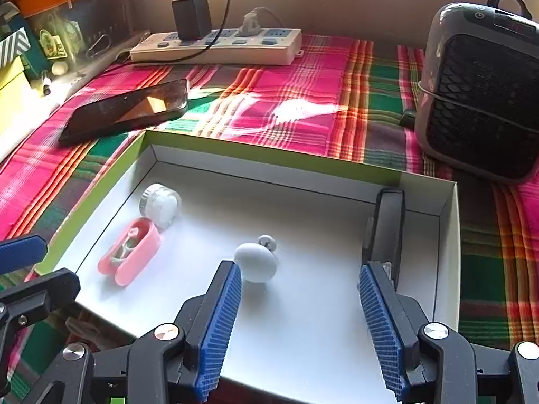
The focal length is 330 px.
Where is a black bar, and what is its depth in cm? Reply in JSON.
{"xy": [388, 225], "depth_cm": 18.3}
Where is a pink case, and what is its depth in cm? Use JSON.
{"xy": [131, 250], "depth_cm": 19.0}
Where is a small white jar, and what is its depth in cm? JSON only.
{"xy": [160, 203], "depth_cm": 20.3}
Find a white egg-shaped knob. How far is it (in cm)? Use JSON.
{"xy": [256, 262], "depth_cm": 17.7}
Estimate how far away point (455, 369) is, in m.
0.061
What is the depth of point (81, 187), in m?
0.254
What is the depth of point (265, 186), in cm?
24.1
